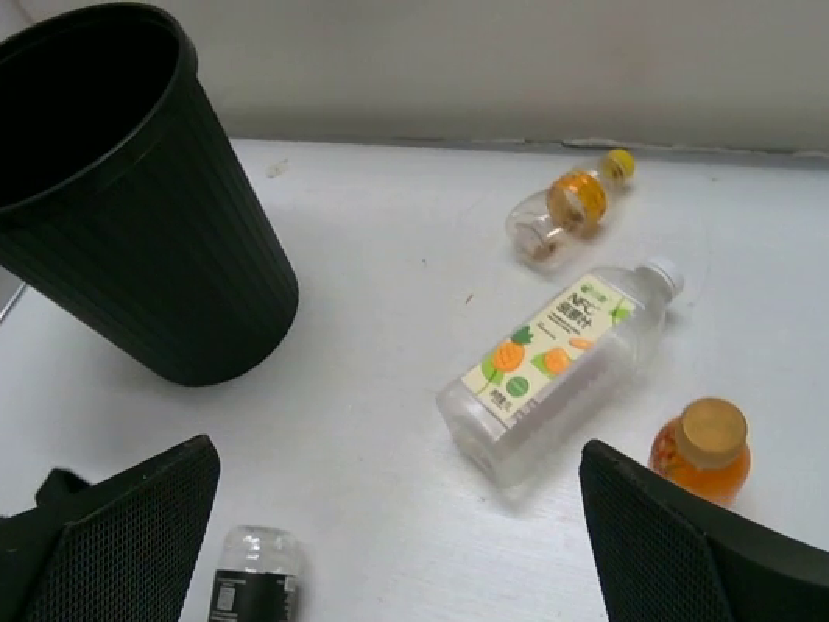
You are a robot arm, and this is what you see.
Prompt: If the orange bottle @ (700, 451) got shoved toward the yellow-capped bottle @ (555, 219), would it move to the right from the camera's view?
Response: No

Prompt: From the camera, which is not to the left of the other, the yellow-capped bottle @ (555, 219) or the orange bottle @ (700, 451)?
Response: The orange bottle

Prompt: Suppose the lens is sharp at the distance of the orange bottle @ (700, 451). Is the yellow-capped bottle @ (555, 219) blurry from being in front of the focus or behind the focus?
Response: Behind the focus

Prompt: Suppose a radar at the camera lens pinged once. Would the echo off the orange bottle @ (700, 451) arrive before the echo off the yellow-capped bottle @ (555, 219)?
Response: Yes

